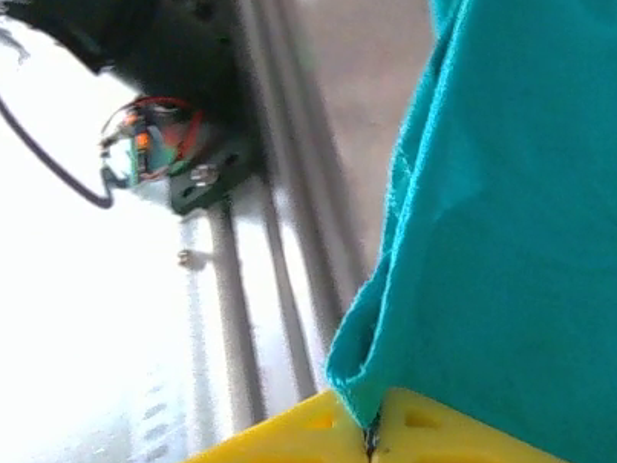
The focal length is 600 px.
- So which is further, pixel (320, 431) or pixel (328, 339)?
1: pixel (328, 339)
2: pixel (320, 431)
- 1
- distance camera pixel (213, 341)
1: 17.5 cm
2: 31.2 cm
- 2
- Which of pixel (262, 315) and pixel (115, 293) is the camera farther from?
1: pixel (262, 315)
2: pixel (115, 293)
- 2
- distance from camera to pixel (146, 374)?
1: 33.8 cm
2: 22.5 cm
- 1
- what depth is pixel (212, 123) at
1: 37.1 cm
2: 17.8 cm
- 1
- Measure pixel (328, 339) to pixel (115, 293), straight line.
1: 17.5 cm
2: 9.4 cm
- 1
